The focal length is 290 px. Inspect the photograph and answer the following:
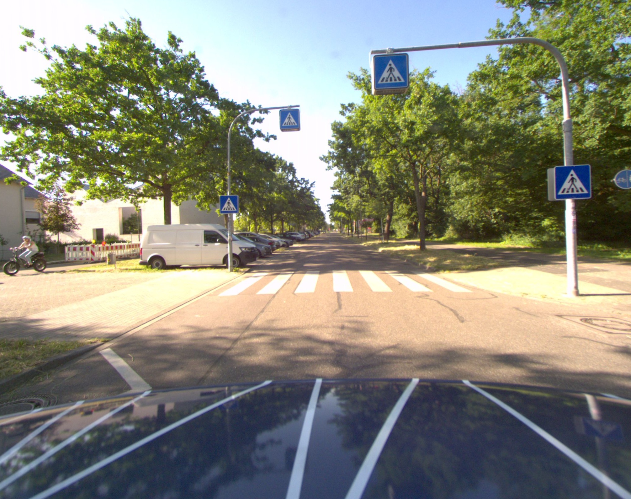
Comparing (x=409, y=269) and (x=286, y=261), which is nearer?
(x=409, y=269)

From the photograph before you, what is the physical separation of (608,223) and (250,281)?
19567 mm

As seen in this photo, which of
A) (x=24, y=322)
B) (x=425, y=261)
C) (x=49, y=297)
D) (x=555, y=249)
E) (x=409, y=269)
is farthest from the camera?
(x=555, y=249)

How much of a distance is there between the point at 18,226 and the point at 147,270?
22862 mm

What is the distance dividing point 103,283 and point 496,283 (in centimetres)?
1329

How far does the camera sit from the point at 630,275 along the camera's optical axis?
8545 mm

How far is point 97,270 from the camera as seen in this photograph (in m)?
14.1

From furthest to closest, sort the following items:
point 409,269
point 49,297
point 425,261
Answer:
point 425,261, point 409,269, point 49,297

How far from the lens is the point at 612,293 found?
6.89 metres

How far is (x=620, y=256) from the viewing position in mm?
11671

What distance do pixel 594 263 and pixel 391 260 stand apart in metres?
8.65

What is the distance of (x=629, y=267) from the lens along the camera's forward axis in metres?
9.73

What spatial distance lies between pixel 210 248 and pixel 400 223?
120 feet

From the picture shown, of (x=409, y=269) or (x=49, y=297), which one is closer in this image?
(x=49, y=297)

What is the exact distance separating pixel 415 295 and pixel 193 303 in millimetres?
5645

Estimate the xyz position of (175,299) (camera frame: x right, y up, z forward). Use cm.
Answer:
(-377, -133, 781)

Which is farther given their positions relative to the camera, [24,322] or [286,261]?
[286,261]

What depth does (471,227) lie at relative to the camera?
25815 millimetres

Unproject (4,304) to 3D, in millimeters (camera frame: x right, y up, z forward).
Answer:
(-8204, -1446, 7760)

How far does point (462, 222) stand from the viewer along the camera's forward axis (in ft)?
85.1

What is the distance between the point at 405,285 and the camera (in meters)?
8.84

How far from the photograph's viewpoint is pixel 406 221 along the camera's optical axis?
137ft

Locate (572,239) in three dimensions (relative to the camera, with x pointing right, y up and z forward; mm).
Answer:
(14990, 590, 16389)
